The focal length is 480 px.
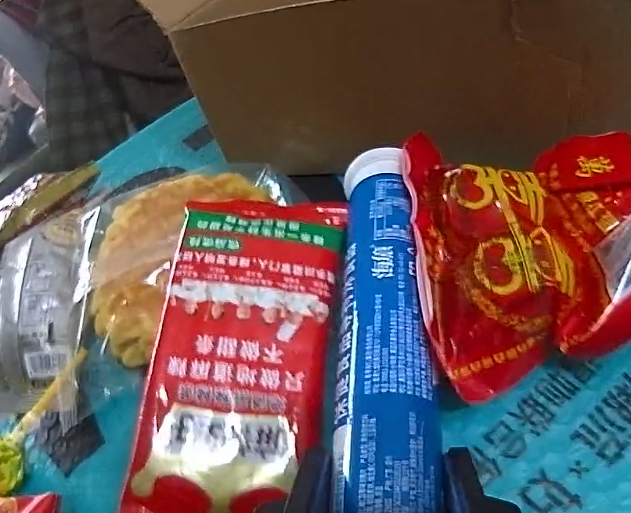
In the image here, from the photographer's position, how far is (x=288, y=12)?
16.2 centimetres

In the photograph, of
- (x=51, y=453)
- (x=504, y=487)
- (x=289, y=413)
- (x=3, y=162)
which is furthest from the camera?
(x=3, y=162)

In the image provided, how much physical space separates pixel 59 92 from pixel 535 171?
74.6 centimetres

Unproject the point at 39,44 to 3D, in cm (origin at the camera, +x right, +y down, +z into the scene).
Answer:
(-45.3, -35.6, 63.6)

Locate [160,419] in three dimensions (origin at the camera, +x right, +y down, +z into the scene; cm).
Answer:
(-4.6, 4.5, 12.8)

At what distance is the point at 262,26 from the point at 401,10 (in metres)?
0.05

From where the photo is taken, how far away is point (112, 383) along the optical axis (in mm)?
167

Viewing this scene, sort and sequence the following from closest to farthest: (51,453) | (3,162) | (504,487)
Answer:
(504,487)
(51,453)
(3,162)

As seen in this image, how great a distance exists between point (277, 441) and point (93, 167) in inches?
7.61

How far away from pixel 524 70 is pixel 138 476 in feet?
0.58

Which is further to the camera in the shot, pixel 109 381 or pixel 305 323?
pixel 109 381

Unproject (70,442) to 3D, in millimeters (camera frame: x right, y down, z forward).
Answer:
(-101, 69, 165)

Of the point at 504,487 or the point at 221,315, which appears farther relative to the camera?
the point at 221,315

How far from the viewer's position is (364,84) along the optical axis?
0.18 metres

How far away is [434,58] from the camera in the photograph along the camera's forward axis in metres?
0.16

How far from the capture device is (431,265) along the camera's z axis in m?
0.13

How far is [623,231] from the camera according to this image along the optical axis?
4.56 inches

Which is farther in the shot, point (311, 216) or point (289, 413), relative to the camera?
point (311, 216)

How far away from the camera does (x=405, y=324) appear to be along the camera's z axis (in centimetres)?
12.7

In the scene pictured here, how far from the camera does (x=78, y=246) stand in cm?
20.5

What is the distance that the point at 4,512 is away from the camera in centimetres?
11.5

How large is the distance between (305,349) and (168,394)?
43 mm
